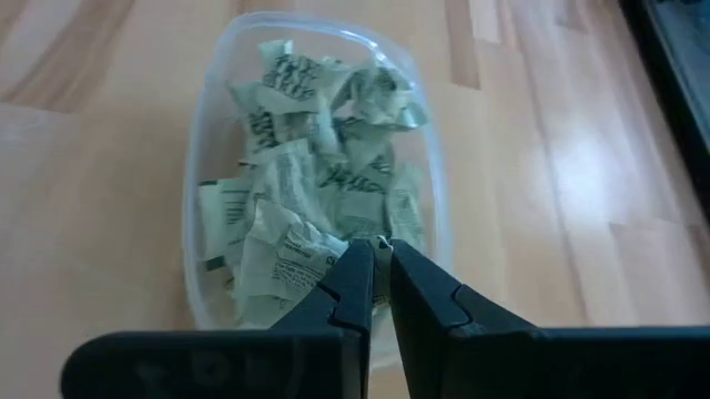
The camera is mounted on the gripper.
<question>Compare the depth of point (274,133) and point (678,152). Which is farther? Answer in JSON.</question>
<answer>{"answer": "point (678,152)"}</answer>
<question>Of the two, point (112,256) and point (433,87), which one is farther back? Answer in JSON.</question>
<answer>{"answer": "point (433,87)"}</answer>
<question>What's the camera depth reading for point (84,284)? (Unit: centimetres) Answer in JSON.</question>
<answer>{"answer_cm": 14}</answer>
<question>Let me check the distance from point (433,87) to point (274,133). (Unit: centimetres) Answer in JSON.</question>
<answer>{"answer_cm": 14}</answer>
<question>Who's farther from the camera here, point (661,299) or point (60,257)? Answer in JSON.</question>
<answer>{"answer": "point (661,299)"}</answer>
